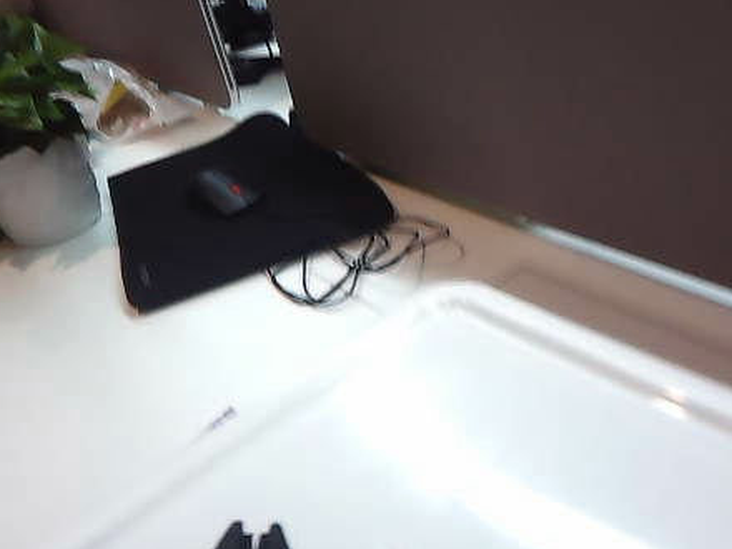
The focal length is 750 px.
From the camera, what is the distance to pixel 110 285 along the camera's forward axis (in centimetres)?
79.9

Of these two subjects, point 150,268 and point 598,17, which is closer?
point 598,17

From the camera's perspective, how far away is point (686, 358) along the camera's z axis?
0.538m

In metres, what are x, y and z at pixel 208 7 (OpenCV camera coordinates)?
(-0.224, -0.381, 1.065)

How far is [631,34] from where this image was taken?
1.667 feet

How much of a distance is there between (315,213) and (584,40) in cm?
35.1

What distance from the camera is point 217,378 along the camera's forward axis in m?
0.626

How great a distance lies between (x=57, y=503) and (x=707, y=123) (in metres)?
0.516

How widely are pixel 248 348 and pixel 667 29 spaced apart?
40.1 cm

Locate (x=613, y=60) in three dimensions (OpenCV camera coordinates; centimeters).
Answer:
(17.0, -14.8, 53.1)

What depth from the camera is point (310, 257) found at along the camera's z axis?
0.758 meters

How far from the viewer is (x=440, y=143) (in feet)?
2.431

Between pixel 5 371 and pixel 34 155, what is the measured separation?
262 mm

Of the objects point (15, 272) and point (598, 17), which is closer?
point (598, 17)

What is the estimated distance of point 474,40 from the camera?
2.064 ft

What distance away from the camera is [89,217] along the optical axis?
93.0 cm

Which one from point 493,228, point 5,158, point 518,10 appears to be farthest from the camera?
point 5,158

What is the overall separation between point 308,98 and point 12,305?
16.19 inches

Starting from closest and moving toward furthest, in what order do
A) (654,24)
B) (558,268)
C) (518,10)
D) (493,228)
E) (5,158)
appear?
(654,24) → (518,10) → (558,268) → (493,228) → (5,158)

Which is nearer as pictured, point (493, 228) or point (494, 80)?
point (494, 80)

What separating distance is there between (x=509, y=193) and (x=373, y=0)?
22.2 centimetres

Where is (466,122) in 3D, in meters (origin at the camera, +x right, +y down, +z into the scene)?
(0.091, -0.139, 0.691)

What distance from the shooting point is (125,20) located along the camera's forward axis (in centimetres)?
128.3
